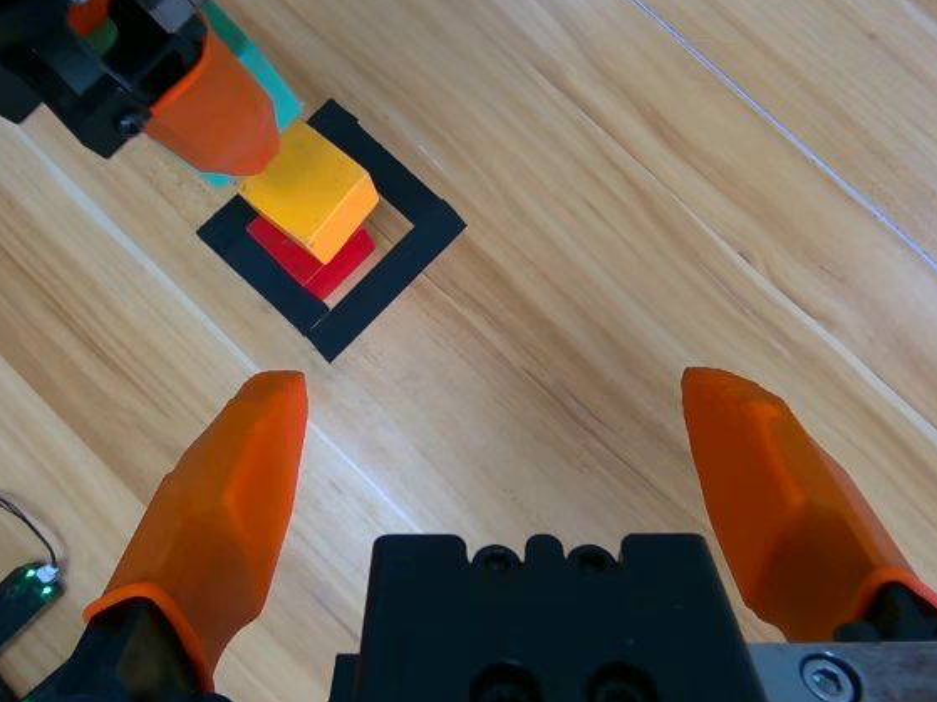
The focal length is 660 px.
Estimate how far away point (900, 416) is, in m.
0.335
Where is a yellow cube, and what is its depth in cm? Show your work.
Pixel: (314, 190)
Endpoints: (281, 230), (343, 152)
Apparent size = sqrt((343 - 281)**2 + (230 - 152)**2) = 100 px
True size ~ 4.1 cm
Distance from the camera = focal length * true size / apparent size = 660 * 4.1 / 100 = 27.1 cm
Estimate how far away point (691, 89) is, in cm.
35.1
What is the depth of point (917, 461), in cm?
33.3
